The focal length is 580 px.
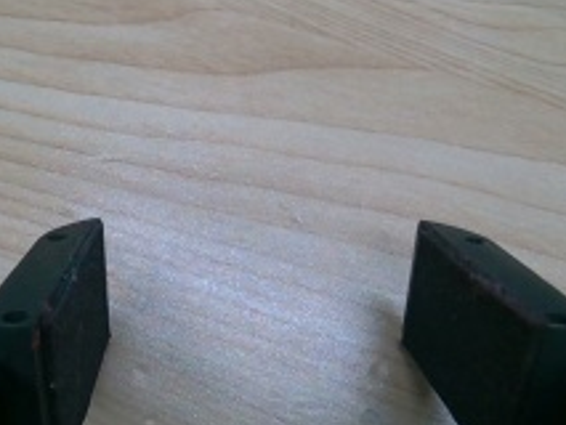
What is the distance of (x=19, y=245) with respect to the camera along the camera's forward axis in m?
0.110

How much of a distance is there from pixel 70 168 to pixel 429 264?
0.077 m

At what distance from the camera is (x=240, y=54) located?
14.5cm

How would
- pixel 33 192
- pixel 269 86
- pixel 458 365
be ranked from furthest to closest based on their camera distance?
1. pixel 269 86
2. pixel 33 192
3. pixel 458 365

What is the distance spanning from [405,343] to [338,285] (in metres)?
0.016

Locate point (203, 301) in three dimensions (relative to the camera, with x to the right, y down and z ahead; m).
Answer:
(-0.015, 0.017, 0.108)

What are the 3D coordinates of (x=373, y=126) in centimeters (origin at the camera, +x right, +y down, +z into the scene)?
(2.0, -1.9, 13.6)

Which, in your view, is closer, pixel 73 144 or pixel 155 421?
pixel 155 421

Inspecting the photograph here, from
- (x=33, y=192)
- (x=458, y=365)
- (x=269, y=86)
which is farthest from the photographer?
(x=269, y=86)

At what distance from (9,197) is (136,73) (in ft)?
0.144

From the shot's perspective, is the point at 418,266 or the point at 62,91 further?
the point at 62,91

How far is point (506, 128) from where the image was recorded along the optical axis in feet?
0.458

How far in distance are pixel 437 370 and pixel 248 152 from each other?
0.061 metres

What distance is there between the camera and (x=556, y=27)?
160mm

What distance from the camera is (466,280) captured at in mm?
81

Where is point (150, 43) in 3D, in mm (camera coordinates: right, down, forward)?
(-33, -42, 144)

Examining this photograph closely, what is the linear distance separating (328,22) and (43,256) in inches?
4.12

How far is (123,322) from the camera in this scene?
0.104 meters

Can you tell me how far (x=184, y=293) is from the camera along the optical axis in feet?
0.356

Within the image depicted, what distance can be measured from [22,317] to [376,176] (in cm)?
8.5

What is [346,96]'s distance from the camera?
0.460 feet

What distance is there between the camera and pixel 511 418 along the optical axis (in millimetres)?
72

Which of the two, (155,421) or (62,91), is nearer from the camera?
(155,421)
